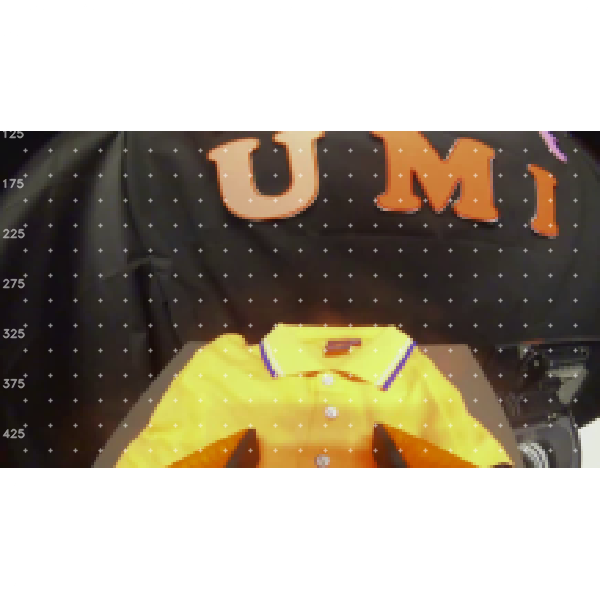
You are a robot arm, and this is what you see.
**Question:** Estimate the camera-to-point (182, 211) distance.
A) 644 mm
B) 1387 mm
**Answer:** A

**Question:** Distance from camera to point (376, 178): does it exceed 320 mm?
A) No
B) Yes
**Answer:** B

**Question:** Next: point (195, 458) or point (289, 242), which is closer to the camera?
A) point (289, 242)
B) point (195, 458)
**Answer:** B

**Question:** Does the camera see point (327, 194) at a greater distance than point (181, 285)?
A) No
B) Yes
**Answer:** A

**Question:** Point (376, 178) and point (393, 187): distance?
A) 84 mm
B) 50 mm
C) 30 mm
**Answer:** B

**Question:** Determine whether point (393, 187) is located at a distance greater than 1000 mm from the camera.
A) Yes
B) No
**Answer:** B

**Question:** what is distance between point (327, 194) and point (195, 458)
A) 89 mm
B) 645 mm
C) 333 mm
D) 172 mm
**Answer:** B

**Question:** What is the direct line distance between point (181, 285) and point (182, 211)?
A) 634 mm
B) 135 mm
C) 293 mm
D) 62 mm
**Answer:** C

